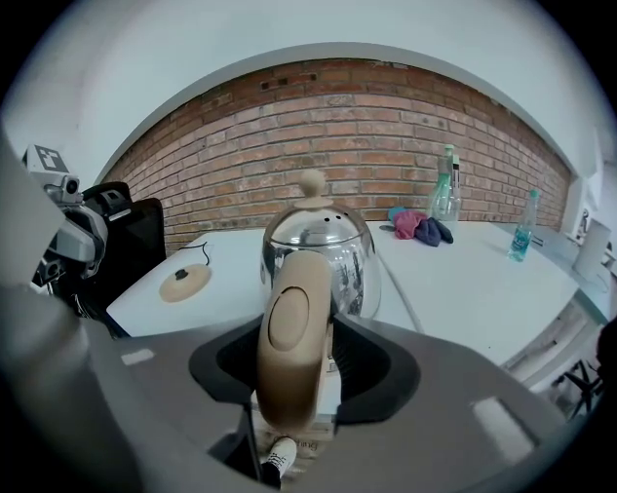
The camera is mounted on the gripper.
Question: farther from camera: the spot at pixel (x=411, y=160) than the spot at pixel (x=245, y=309)?
Answer: yep

Question: farther from camera: the spot at pixel (x=228, y=162) than the spot at pixel (x=184, y=317)?
Answer: yep

Question: farther from camera: the spot at pixel (x=196, y=276) than the spot at pixel (x=347, y=171)?
Answer: nope

